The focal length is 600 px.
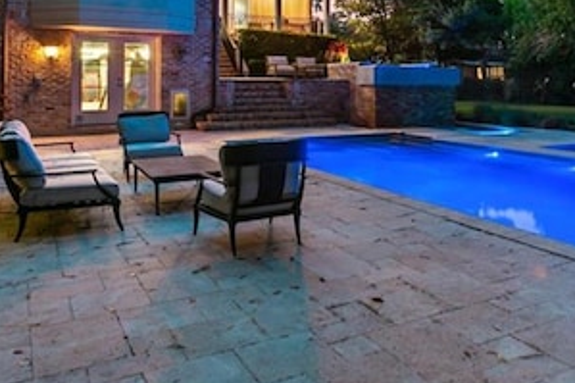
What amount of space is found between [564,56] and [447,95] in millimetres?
9047

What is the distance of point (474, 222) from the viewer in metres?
5.78

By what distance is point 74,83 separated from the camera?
586 inches

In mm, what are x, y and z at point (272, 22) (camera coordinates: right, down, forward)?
(-573, -6808, 23597)

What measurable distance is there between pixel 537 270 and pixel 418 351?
1.67 metres

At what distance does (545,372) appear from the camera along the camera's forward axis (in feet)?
9.50

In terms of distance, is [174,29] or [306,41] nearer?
[174,29]

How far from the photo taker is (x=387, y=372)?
303 cm

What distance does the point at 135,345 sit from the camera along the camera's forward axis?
353cm

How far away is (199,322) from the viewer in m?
3.79

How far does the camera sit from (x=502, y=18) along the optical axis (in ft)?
72.3

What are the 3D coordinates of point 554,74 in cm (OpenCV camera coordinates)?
(1074, -468, 2230)

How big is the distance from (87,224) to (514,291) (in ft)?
14.0

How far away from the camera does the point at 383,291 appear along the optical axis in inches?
162

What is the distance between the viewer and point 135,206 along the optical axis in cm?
710

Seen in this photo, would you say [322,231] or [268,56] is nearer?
[322,231]

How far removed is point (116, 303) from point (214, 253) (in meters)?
1.14

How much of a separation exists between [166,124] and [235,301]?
5688 mm

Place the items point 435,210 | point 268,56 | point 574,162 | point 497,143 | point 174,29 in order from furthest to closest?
1. point 268,56
2. point 174,29
3. point 497,143
4. point 574,162
5. point 435,210

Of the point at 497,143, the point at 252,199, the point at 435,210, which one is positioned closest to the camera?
the point at 252,199

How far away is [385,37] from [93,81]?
11377mm

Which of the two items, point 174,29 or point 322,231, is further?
point 174,29

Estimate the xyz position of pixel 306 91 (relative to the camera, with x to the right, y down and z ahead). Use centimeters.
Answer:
(58, -283, 1663)
